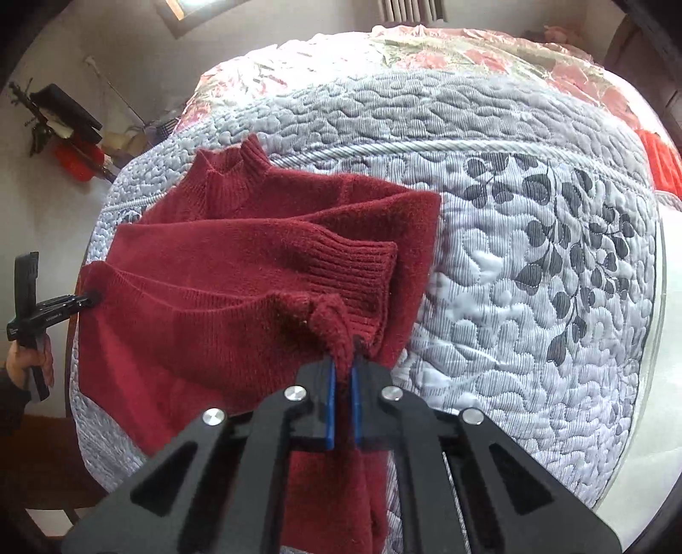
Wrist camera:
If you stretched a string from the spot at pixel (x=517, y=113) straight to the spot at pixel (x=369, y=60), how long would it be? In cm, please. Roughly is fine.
About 75 cm.
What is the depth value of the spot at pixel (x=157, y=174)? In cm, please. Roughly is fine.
About 36 cm.
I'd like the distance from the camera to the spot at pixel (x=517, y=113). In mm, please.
About 164 mm.
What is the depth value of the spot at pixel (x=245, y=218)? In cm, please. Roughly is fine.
About 24 cm.
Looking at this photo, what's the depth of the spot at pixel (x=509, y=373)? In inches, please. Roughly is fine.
About 6 in.
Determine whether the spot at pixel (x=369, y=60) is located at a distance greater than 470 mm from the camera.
Yes.
